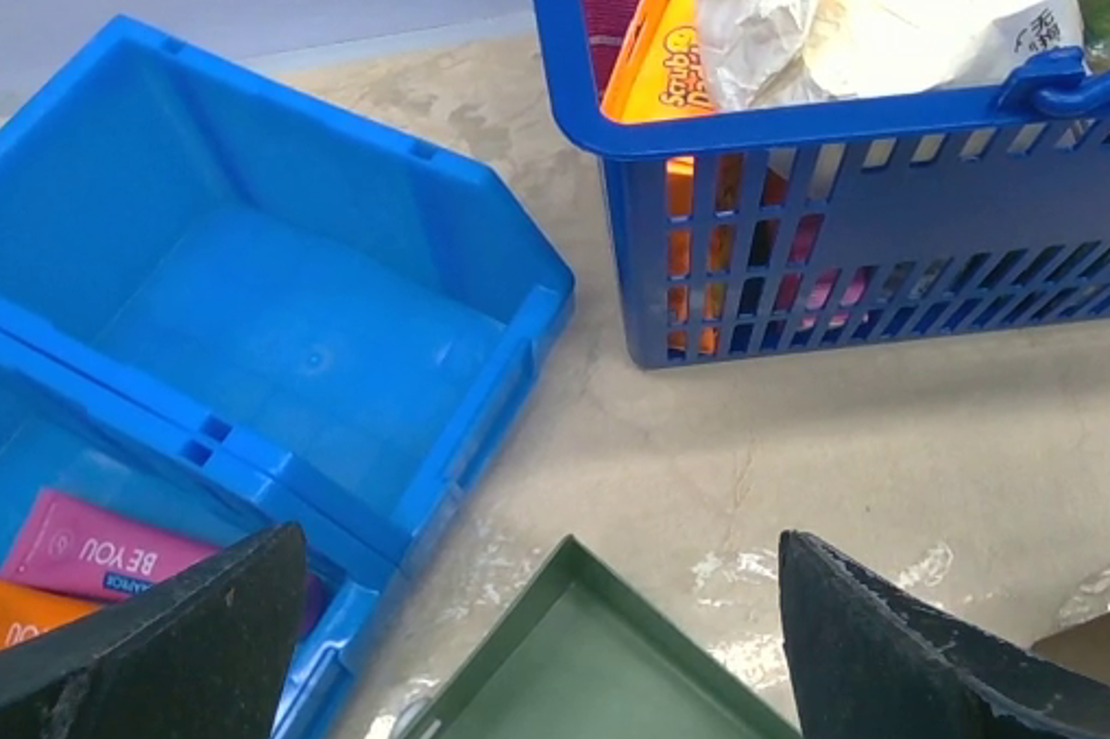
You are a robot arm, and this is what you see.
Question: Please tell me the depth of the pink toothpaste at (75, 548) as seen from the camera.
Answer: 0.380 m from the camera.

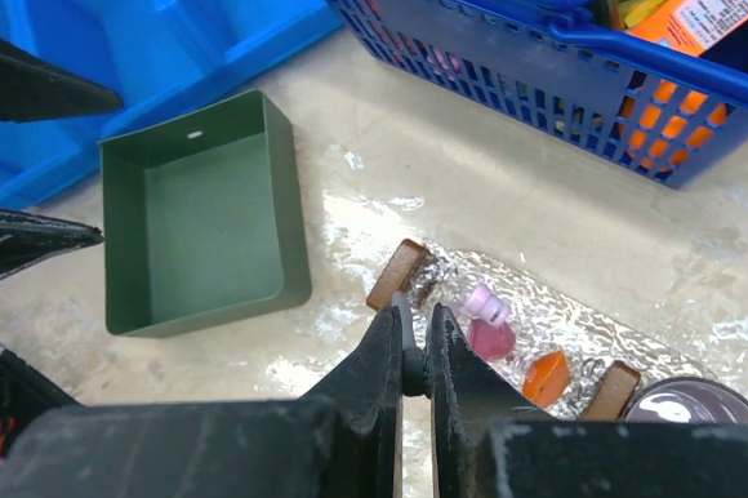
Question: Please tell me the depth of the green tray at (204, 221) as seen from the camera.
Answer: 0.527 m from the camera.

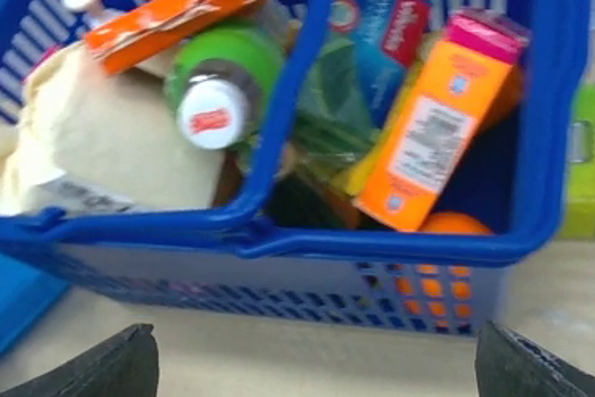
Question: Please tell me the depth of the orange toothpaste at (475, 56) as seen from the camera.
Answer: 0.340 m from the camera.

